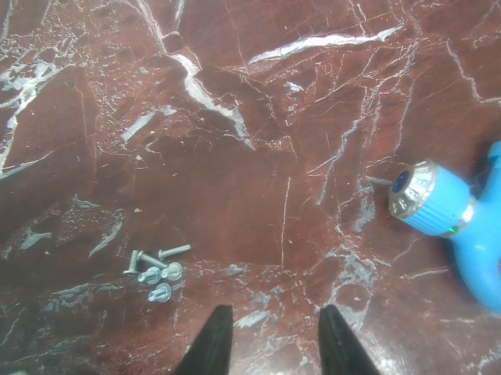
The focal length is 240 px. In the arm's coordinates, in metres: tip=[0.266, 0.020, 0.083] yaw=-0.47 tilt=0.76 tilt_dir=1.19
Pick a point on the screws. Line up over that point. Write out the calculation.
Screws: pixel (171, 271)
Going straight down, the gripper lands at: (285, 292)
Gap right in the picture ≈ -0.080 m
Gap up in the picture ≈ 0.012 m
Picture right, in the arm's axes = (cos(yaw), sin(yaw)) = (cos(-0.47), sin(-0.47)) = (0.892, -0.453)
Picture up, in the arm's axes = (-sin(yaw), cos(yaw)) = (0.453, 0.892)
Move = gap right × picture right + gap up × picture up = -0.080 × (0.892, -0.453) + 0.012 × (0.453, 0.892) = (-0.066, 0.047) m
Goal = tip + move = (0.266, 0.020) + (-0.066, 0.047) = (0.200, 0.067) m
Distance to move = √((-0.066)² + 0.047²) = 0.081 m
Lined up to begin with (within 0.02 m)? 0.081 ≥ 0.02, so no
